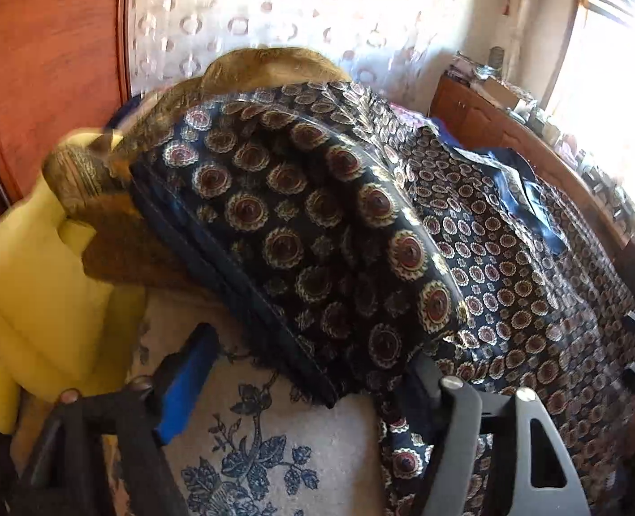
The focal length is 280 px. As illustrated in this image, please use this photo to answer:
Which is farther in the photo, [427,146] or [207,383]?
[427,146]

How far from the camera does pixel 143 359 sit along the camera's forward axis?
9.6 centimetres

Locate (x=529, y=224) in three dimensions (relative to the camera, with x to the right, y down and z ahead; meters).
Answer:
(0.236, -0.036, 0.239)

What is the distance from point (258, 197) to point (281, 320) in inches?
1.84

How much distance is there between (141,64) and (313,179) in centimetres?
211.1

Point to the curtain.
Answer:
(301, 15)

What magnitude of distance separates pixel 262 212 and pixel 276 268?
21mm

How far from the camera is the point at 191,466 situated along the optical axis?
74mm

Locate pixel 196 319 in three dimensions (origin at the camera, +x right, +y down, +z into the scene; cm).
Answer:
(-5.5, 2.8, 11.6)

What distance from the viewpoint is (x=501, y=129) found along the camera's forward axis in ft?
4.322

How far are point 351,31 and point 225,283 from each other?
206.3 centimetres

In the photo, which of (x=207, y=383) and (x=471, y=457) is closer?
(x=471, y=457)

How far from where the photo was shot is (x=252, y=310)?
0.320 ft

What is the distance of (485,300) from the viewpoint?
15.9cm

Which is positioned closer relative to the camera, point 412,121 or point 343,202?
point 343,202

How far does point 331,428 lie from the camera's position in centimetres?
9.8

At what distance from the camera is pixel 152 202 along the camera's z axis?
0.302 feet

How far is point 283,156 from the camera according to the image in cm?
10.3
